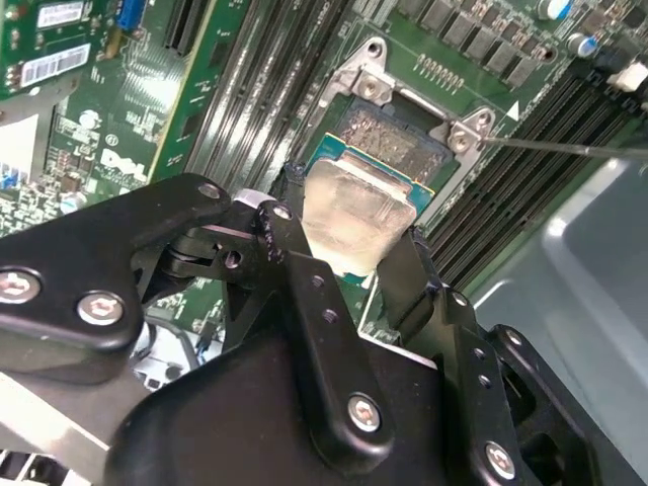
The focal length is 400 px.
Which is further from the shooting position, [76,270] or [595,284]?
[595,284]

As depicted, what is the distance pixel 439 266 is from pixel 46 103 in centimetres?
18.5

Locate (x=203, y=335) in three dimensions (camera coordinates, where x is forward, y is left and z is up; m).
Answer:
(0.244, 0.072, -0.057)

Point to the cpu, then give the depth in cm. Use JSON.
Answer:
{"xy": [356, 203], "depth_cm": 14.3}

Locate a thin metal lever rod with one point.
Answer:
[567,149]

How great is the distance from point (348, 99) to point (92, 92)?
4.21 inches

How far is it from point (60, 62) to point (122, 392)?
106mm

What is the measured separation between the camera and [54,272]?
0.202 feet

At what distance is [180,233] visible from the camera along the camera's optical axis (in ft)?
0.30

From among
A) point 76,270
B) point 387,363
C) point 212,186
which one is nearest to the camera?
point 76,270

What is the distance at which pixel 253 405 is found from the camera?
2.42 inches

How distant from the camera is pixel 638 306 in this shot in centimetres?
14.9

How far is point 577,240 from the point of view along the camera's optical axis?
0.18m

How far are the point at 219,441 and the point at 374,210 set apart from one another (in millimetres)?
103

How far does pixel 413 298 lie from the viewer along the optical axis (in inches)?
5.10

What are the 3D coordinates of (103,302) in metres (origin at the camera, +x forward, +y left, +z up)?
(0.062, 0.034, -0.009)

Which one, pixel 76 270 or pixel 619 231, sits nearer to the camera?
pixel 76 270

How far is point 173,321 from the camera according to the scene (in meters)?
0.24

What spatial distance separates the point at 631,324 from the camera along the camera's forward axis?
0.486 feet
